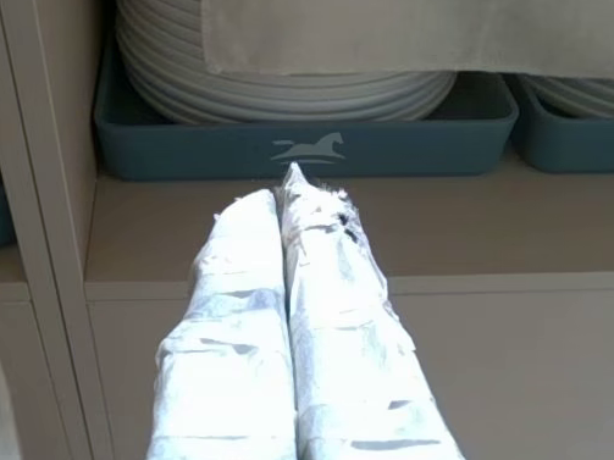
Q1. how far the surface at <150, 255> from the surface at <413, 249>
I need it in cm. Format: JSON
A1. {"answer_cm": 15}

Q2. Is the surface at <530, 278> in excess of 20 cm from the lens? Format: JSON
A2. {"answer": true}

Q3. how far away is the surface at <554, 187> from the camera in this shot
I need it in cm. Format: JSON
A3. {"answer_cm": 50}

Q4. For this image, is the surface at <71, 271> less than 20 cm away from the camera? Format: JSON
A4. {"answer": false}

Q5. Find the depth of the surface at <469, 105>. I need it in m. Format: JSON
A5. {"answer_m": 0.49}

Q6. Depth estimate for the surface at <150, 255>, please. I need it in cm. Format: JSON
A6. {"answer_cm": 44}

